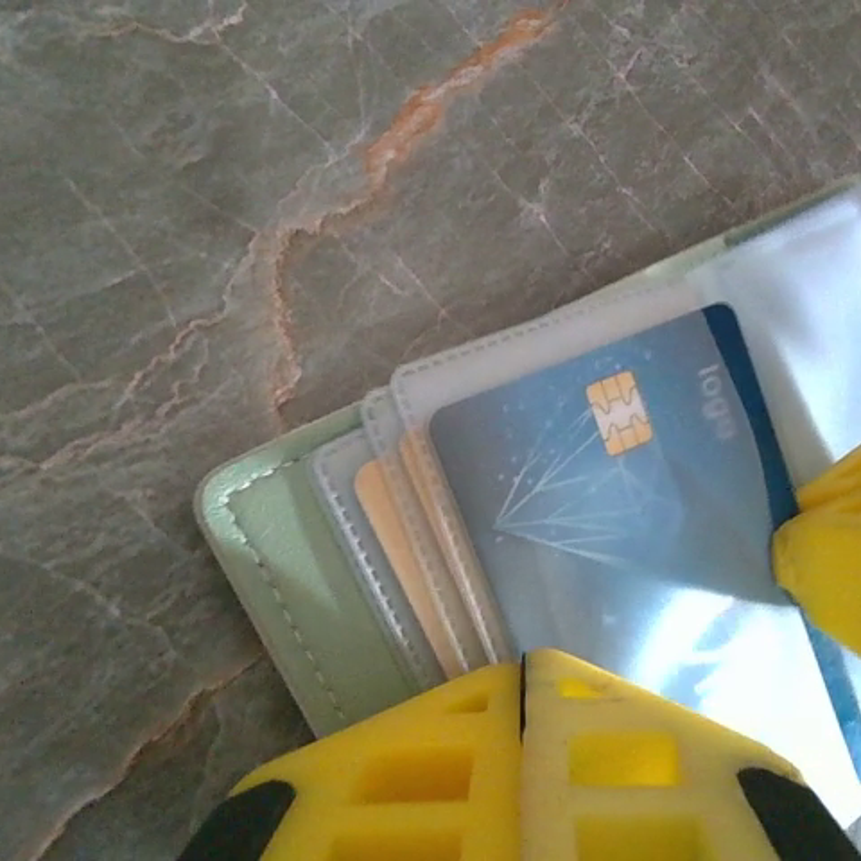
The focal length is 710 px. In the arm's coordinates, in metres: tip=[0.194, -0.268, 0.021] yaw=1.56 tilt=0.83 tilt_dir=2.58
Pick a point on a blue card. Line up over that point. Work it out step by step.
Blue card: pixel (625, 521)
Going straight down, the gripper lands at: (492, 684)
Offset right in the picture ≈ 0.014 m
Offset up in the picture ≈ 0.023 m
Picture right, in the arm's axes = (cos(yaw), sin(yaw)) = (cos(1.56), sin(1.56)) = (0.011, 1.000)
Picture up, in the arm's axes = (-sin(yaw), cos(yaw)) = (-1.000, 0.011)
Move = offset right × picture right + offset up × picture up = 0.014 × (0.011, 1.000) + 0.023 × (-1.000, 0.011) = (-0.023, 0.014) m
New position = tip + move = (0.194, -0.268) + (-0.023, 0.014) = (0.171, -0.254) m
Distance to move = √((-0.023)² + 0.014²) = 0.027 m
Already lined up (within 0.02 m)? 0.027 ≥ 0.02, so no
